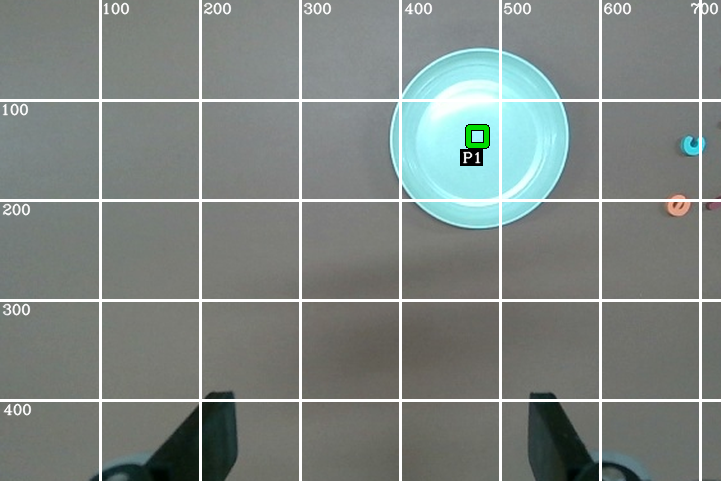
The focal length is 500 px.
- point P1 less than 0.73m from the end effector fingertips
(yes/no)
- Yes
